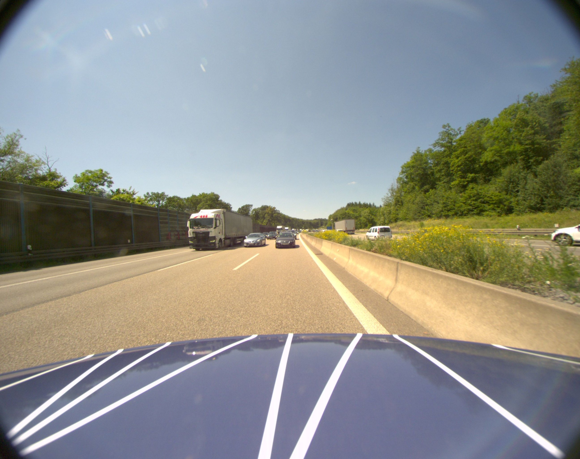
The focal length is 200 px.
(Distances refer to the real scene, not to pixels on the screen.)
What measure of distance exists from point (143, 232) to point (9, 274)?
457 inches

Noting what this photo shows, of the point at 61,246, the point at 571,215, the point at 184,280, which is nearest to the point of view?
the point at 184,280

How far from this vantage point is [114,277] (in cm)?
841

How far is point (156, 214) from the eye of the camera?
77.6 ft

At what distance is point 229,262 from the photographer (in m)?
11.4

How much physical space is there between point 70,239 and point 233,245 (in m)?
12.9

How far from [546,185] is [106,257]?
44.7 meters

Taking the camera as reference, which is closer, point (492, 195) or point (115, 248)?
point (115, 248)

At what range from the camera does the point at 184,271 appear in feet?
30.1

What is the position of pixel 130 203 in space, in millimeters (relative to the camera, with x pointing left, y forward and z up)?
(16453, 20885, 2929)

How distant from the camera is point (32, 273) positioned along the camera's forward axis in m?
10.1

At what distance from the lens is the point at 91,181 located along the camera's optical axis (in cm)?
2142

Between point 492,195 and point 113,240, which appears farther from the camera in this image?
point 492,195

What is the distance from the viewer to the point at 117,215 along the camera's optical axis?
59.7ft

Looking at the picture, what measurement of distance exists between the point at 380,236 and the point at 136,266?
21.5 meters

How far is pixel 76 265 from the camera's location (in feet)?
41.2

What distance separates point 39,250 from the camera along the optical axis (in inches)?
492

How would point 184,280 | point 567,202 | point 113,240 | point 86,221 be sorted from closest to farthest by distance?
point 184,280
point 86,221
point 113,240
point 567,202

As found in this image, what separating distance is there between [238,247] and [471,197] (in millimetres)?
36485

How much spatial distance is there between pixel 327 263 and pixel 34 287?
11.1m

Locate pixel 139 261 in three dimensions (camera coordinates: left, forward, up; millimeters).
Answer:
(9959, 13330, -1930)

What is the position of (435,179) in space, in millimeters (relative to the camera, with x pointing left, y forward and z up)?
(-35941, 50763, 13061)

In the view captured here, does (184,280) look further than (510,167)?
No
